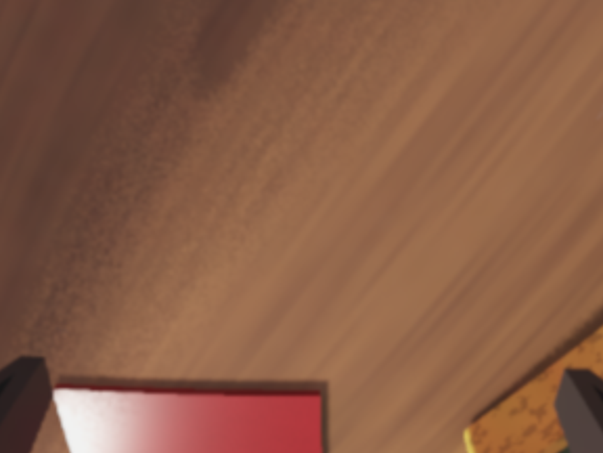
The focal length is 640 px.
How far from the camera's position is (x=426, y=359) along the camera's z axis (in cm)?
13.9

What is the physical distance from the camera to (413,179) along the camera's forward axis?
123 mm

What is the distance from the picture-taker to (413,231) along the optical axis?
12.7 cm

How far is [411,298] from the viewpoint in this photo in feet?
0.436
